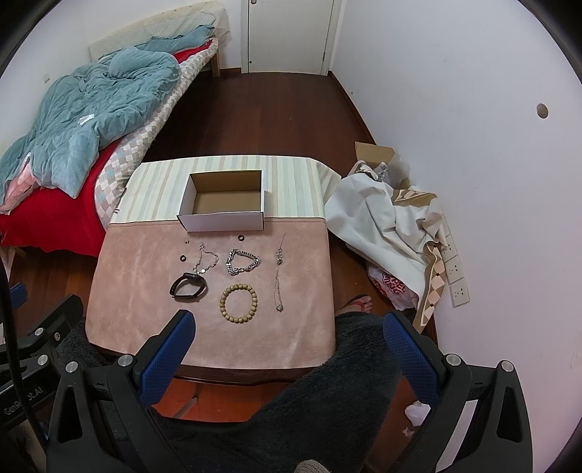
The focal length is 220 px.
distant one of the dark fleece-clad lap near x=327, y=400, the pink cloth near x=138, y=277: the pink cloth
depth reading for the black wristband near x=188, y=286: 424 millimetres
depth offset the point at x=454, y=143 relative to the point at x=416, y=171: -285 millimetres
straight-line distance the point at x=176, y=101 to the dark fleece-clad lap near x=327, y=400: 1305 millimetres
